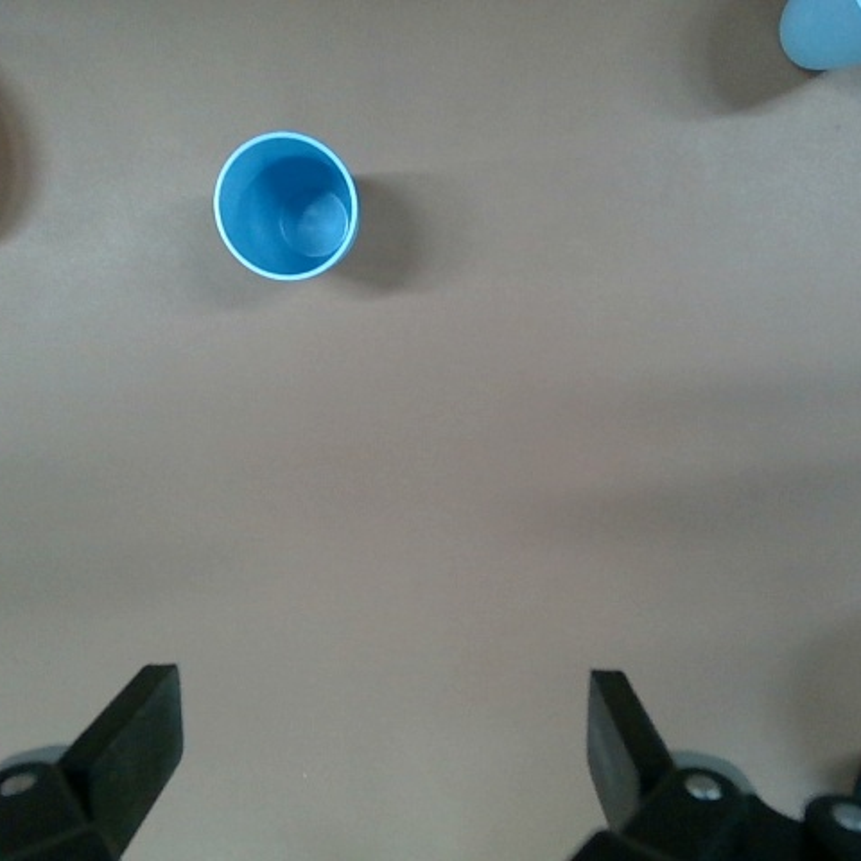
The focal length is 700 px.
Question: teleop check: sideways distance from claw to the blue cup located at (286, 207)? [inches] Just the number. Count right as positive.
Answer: -3.5

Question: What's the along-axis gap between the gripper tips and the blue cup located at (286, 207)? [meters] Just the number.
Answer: 0.332

